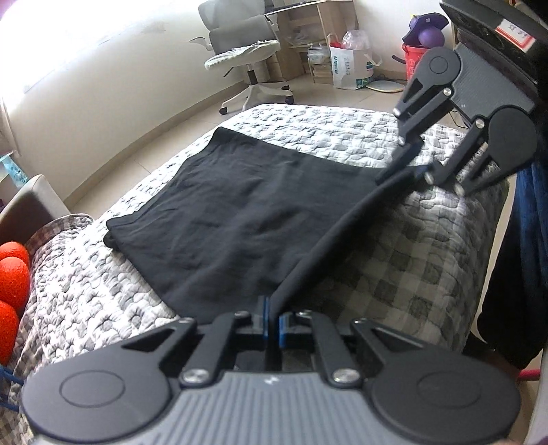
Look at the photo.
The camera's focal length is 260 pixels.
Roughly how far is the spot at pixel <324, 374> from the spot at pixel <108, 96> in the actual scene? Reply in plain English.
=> The distance is about 2361mm.
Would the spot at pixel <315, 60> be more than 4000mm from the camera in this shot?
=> No
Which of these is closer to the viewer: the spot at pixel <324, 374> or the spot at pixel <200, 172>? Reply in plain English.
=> Pretty sure it's the spot at pixel <324, 374>.
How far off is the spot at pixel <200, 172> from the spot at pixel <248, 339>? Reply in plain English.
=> The distance is about 299mm.
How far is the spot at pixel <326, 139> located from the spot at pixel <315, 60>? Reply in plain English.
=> Somewhere around 1936mm.
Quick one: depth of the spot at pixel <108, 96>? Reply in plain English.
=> It's 1548mm away.
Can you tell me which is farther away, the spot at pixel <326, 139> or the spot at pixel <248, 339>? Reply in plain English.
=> Probably the spot at pixel <326, 139>.
